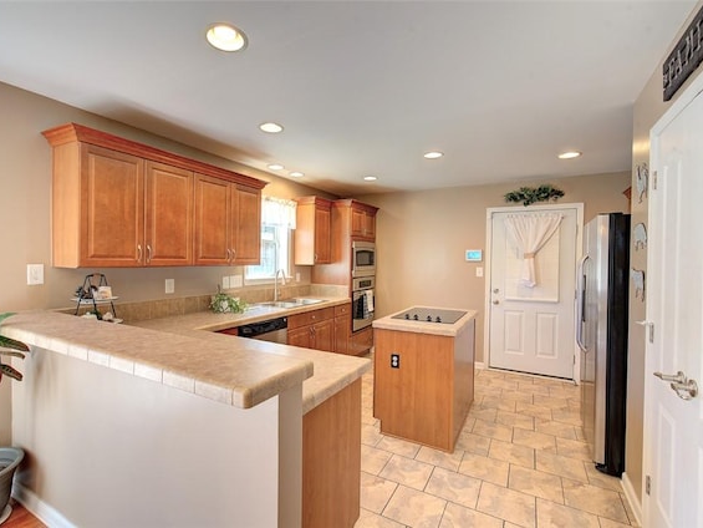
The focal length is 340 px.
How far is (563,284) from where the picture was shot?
415cm

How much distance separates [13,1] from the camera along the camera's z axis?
4.27 ft

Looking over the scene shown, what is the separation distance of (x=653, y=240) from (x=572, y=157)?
201 cm

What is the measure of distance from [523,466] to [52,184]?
11.9ft

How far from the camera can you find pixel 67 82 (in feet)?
6.26

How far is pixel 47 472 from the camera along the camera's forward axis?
1.70 m

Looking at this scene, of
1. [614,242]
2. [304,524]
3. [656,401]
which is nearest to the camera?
[304,524]

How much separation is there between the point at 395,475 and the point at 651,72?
2748mm

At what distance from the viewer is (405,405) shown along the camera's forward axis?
2.68 metres

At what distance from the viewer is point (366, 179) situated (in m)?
4.29

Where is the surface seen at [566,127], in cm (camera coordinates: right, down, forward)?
(161, -102, 257)

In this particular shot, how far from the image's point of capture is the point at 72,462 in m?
1.57

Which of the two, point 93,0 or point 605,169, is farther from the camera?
point 605,169

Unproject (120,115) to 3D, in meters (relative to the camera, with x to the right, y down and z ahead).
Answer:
(-1.63, -1.04, 2.35)

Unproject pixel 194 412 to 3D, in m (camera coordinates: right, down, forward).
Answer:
(-0.52, 0.49, 1.12)

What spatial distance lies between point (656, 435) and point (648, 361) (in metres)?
0.33

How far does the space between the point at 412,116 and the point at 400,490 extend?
243cm

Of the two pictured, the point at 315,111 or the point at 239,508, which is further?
the point at 315,111

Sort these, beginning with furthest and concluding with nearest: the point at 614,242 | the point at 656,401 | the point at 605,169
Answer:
the point at 605,169 > the point at 614,242 > the point at 656,401

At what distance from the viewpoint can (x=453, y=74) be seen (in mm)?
1815

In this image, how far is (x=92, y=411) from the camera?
145cm

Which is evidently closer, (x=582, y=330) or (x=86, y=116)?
(x=86, y=116)

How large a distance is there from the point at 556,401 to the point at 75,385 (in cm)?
396
